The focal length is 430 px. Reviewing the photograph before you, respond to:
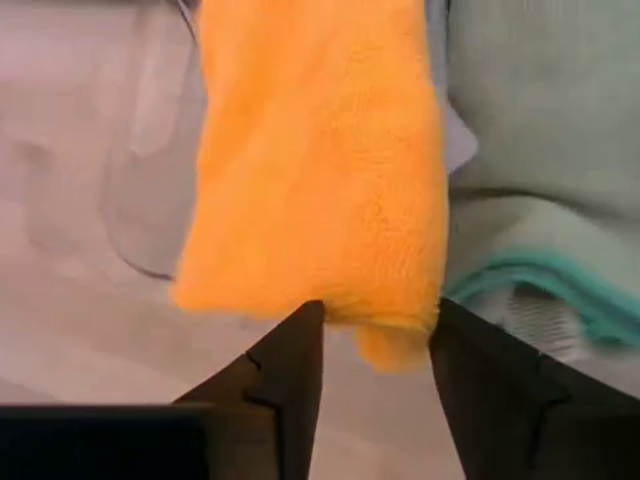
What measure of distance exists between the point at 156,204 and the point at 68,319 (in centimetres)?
11.7

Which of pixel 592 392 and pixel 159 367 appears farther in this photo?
pixel 159 367

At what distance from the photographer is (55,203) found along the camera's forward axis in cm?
33.8

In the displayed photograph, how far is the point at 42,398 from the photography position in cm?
34.0

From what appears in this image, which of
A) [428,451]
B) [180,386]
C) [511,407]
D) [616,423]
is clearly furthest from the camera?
[180,386]

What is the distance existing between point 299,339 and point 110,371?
0.29 metres

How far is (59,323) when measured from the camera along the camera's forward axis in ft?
1.10

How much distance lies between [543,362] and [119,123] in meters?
0.33

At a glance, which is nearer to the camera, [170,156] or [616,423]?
[616,423]

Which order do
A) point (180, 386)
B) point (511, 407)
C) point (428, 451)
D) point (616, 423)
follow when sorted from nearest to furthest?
point (616, 423) → point (511, 407) → point (428, 451) → point (180, 386)

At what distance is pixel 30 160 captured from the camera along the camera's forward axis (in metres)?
0.35

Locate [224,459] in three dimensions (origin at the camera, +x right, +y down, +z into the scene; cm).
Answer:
(-0.9, 2.0, 3.9)

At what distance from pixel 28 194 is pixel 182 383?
196mm

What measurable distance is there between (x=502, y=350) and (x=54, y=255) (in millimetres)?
354

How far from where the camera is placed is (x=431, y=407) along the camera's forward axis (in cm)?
25.1

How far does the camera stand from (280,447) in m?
0.06

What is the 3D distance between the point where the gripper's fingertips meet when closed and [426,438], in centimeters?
17.9

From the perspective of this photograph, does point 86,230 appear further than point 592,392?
Yes

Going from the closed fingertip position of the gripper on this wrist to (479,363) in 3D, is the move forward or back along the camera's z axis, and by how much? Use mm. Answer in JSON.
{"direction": "back", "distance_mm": 33}

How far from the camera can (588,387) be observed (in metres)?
0.06

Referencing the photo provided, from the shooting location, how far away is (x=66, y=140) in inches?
13.22

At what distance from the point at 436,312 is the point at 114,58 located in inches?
12.69

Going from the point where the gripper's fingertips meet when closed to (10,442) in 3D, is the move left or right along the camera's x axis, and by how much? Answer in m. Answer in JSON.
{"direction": "left", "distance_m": 0.039}

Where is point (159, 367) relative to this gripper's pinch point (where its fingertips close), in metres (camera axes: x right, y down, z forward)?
(-0.127, 0.071, 0.199)

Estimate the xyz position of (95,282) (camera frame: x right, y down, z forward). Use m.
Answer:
(-0.167, 0.031, 0.325)

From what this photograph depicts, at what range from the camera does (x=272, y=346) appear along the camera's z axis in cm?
7.9

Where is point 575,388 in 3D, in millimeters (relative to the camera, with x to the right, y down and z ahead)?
(37, 22, 61)
